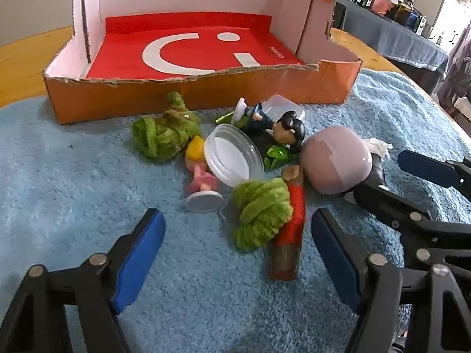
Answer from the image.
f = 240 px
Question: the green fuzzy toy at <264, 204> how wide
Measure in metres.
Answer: 0.026 metres.

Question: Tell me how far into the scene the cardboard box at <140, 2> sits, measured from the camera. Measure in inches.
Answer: 10.6 inches.

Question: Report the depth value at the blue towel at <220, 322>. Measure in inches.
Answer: 3.6 inches.

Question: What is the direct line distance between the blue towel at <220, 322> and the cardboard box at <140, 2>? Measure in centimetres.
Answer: 36.1 centimetres.

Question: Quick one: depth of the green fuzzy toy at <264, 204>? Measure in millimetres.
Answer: 110 millimetres.

